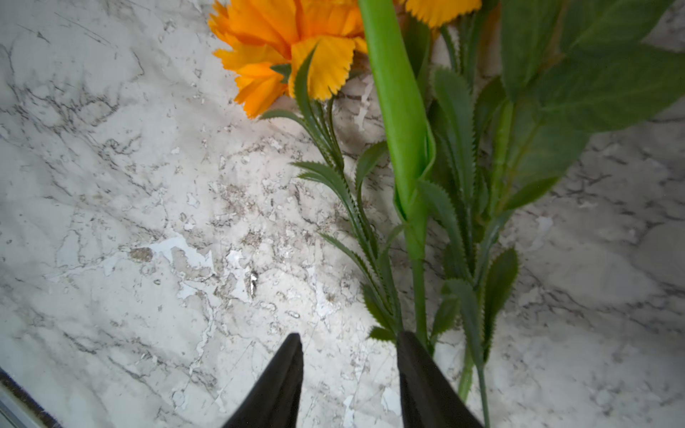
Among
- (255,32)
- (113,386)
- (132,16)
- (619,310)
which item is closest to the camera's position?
(255,32)

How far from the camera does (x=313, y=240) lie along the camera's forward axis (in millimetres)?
136

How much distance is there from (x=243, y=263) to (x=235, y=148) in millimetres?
64

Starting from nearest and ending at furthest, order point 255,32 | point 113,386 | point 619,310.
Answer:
point 255,32
point 619,310
point 113,386

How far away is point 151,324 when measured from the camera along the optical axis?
0.160 m

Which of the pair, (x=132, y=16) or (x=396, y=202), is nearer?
(x=396, y=202)

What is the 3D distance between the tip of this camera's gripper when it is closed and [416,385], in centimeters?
2.9

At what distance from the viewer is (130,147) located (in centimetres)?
15.2

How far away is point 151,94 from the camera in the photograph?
146mm

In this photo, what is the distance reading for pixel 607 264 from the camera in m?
0.113

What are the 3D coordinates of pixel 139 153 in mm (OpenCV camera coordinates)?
(-129, -35, 151)

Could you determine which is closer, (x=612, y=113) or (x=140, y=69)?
(x=612, y=113)

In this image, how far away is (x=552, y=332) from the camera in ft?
0.391

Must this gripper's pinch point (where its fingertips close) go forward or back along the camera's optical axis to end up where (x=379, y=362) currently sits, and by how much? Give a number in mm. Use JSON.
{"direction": "forward", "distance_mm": 40}

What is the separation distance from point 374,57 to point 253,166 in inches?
3.41

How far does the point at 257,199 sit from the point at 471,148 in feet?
0.367

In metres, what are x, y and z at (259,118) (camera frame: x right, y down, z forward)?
(-0.048, -0.049, 0.135)

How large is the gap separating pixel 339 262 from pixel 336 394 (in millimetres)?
74

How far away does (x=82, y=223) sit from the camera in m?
0.163

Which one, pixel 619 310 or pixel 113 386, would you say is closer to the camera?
pixel 619 310

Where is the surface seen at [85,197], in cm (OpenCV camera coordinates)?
(-17.4, -0.9, 16.1)

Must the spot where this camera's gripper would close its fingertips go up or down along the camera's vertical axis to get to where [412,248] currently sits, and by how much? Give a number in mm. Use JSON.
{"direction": "up", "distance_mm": 36}

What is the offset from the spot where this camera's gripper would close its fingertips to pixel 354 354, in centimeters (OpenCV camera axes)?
(0.5, 2.5, 4.2)

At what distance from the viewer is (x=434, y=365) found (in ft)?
0.250

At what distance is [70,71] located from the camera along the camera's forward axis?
0.506 feet

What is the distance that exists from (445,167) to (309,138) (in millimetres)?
72

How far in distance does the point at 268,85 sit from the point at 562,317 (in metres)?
0.178
